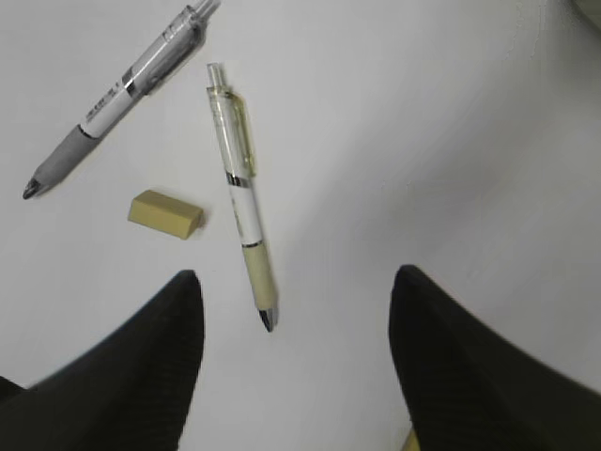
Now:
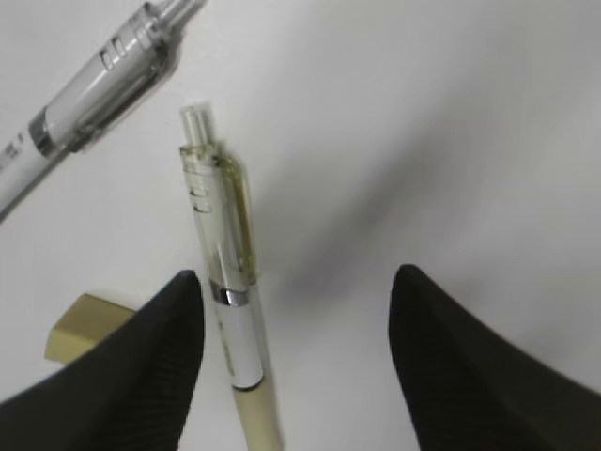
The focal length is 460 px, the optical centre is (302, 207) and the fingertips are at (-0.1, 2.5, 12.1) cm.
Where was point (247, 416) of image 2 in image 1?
[250, 265]
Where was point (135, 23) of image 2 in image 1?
[182, 15]
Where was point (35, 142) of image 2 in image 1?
[125, 87]
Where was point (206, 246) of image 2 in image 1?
[223, 149]
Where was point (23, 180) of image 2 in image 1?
[118, 111]
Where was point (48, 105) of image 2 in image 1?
[133, 65]
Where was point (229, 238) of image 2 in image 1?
[237, 145]
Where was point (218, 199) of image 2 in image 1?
[229, 118]
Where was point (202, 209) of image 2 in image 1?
[220, 124]
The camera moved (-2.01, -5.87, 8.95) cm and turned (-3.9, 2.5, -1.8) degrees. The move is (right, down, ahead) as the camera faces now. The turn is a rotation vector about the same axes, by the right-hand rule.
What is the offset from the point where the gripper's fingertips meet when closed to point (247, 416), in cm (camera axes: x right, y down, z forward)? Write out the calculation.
Same point in image 1: (250, 265)
Lens distortion: small
Corrected for the turn = (250, 265) rotated by (3.9, -2.5, 1.8) degrees = (229, 232)
Disparity in y = 232 - 416 = -184 px
Pixels from centre = 232 - 207 = 25 px
Depth = (focal length * move down - pixels from centre * move ahead) / disparity = (460 * (-5.87) - 25 * 8.95) / (-184) = (-2700.2 - 223.75) / (-184) = -2923.95 / (-184) = 15.9 cm
Right of the camera = (x - centre x) * depth / focal length = (247 - 302) * 15.9 / 460 = -1.9 cm
Down from the camera = (y - centre y) * depth / focal length = (416 - 207) * 15.9 / 460 = 7.2 cm
From the fingertips = (right, down, depth) - fingertips = (-1.9, 7.2, 15.9) - (-0.1, 2.5, 12.1) = (-1.8, 4.7, 3.8) cm
If I closed now, would that point be between the fingertips? no
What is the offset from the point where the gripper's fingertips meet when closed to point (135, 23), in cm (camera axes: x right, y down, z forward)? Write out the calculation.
Same point in image 1: (182, 15)
Lens distortion: small
Corrected for the turn = (182, 15) rotated by (3.9, -2.5, 1.8) degrees = (163, -30)
Disparity in y = -30 - 23 = -53 px
Pixels from centre = -30 - 207 = -237 px
Depth = (focal length * move down - pixels from centre * move ahead) / disparity = (460 * (-5.87) - (-237) * 8.95) / (-53) = (-2700.2 - (-2121.15)) / (-53) = -579.05 / (-53) = 10.9 cm
Right of the camera = (x - centre x) * depth / focal length = (135 - 302) * 10.9 / 460 = -4.0 cm
Down from the camera = (y - centre y) * depth / focal length = (23 - 207) * 10.9 / 460 = -4.4 cm
From the fingertips = (right, down, depth) - fingertips = (-4.0, -4.4, 10.9) - (-0.1, 2.5, 12.1) = (-3.9, -6.9, -1.2) cm
If I closed now, would that point be between the fingertips? no
